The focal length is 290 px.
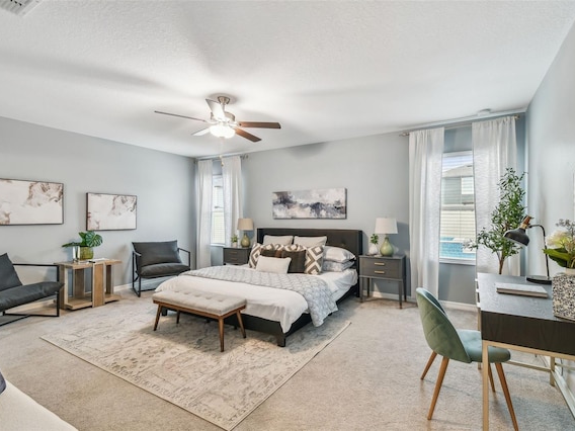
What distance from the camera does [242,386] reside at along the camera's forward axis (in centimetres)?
233

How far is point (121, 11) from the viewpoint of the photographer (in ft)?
6.62

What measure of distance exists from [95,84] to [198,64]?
1257 mm

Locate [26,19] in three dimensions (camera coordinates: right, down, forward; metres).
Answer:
(-1.80, -1.36, 2.12)

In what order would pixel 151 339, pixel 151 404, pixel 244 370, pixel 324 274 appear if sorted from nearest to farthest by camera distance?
pixel 151 404
pixel 244 370
pixel 151 339
pixel 324 274

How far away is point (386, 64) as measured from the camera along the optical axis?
2.54 m

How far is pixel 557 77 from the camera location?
231 cm

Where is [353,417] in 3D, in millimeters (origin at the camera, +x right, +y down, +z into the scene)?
(450, 1360, 1954)

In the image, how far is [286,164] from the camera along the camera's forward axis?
5.68 meters

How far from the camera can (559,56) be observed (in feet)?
7.39

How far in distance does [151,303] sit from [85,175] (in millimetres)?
2380

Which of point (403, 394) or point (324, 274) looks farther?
point (324, 274)

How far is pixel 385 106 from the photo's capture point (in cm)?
354

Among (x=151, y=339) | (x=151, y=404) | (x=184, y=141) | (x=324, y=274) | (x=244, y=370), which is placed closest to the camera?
(x=151, y=404)

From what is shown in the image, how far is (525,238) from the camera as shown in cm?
200

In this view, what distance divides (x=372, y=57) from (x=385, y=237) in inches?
114

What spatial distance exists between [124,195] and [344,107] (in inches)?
167

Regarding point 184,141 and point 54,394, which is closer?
point 54,394

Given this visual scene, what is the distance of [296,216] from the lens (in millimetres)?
5569

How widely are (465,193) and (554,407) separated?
2.75m

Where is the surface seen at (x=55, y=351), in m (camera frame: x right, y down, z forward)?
(-2.29, 1.35, 3.02)

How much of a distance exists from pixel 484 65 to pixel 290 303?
2.88 m

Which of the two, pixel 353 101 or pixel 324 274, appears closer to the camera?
pixel 353 101
